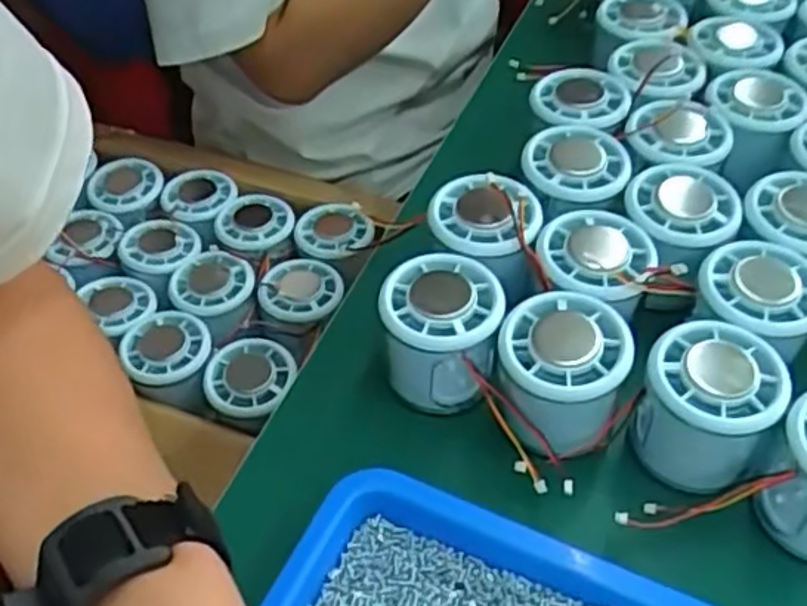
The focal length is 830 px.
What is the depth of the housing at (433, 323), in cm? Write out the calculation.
Edge pixels: (441, 253), (441, 415)
Physical span ≈ 7.7 cm
Span in the image = 415 - 253 = 162 px
Depth = focal length · physical span / span in the image = 830 · 7.7 / 162 = 39.5 cm
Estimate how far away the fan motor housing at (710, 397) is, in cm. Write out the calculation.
Edge pixels: (710, 320), (710, 493)
Physical span ≈ 7.6 cm
Span in the image = 493 - 320 = 173 px
Depth = focal length · physical span / span in the image = 830 · 7.6 / 173 = 36.5 cm
